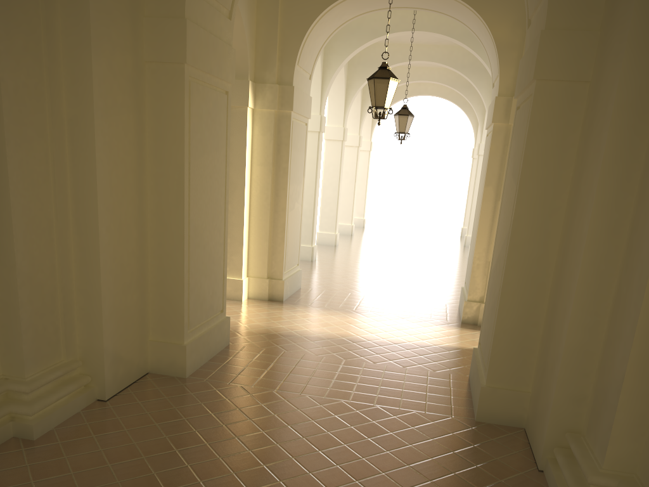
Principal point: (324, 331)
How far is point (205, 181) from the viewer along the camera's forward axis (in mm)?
6813

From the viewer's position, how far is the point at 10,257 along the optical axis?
4.95 metres

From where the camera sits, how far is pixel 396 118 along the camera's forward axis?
1304cm

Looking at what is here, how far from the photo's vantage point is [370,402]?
658 cm

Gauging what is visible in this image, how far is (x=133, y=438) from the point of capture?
5321 millimetres

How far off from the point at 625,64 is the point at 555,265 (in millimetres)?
1968

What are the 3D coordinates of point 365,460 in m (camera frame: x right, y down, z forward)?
(0.39, 1.21, 5.24)

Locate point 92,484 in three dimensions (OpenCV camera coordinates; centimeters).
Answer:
(-189, 125, 454)

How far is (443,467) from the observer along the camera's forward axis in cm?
523

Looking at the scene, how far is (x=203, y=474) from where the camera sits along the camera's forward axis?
4.81 metres

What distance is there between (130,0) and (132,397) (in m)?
4.12

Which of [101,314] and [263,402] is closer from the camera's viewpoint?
[101,314]

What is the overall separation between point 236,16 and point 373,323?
5.62m

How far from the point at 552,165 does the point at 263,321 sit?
5.50 m

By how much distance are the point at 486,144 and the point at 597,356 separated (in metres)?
6.89

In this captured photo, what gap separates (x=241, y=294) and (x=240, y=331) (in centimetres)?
206

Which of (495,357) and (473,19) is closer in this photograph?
(495,357)

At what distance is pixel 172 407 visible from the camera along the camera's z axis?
19.8 ft

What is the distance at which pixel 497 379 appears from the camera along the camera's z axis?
616 centimetres

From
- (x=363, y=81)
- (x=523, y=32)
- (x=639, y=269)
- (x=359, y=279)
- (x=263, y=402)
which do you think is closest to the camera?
(x=639, y=269)

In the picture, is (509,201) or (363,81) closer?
(509,201)

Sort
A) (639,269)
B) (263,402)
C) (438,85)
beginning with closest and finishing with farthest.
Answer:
1. (639,269)
2. (263,402)
3. (438,85)

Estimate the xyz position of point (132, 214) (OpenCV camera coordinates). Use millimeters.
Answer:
(-2118, -1300, 6112)
